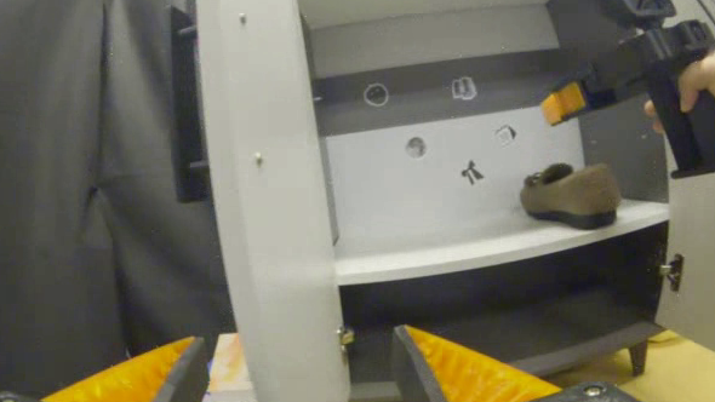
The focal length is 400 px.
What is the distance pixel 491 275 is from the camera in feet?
2.30

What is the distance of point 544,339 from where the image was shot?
50.8 centimetres

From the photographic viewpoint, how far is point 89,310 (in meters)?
0.85

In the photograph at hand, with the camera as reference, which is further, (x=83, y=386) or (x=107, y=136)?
(x=107, y=136)

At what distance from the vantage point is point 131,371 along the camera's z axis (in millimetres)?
101

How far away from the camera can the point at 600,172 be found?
41.1cm

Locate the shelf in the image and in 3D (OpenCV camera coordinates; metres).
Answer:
(482, 248), at (0.163, 0.073, 0.482)

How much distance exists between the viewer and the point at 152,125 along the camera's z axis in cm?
93.3

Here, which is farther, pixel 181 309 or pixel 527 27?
pixel 181 309

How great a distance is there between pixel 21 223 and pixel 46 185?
0.14 m

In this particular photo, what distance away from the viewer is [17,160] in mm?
677

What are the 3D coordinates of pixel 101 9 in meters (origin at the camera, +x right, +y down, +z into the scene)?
(-0.823, -0.699, 0.910)

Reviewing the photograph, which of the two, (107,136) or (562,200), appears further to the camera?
(107,136)

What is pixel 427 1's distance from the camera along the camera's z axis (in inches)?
24.63

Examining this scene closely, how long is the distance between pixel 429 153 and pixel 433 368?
64.0 cm

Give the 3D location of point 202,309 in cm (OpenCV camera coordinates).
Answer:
(-41.6, 36.0, 99.2)

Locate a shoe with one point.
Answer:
(572, 194)

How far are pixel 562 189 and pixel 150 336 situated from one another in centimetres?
112.7

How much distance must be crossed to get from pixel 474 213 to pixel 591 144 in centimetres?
28.0
